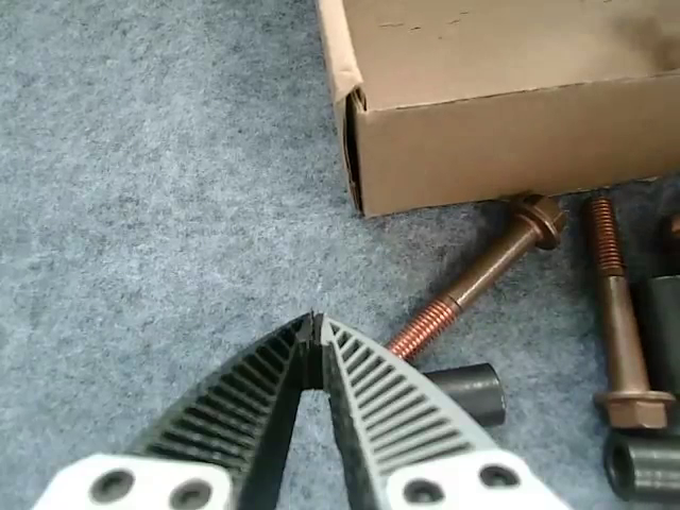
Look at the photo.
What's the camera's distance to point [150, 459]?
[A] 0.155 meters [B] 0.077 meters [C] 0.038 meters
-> B
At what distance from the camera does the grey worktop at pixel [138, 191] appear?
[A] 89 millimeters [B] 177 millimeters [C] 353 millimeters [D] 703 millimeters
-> B
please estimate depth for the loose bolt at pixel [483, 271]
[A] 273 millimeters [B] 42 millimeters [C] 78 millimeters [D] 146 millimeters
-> D
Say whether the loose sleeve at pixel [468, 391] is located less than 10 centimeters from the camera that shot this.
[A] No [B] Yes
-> A
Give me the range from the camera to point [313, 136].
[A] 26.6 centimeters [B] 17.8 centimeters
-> B
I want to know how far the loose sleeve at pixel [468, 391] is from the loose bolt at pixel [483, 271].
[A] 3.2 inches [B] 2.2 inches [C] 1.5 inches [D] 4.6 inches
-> C
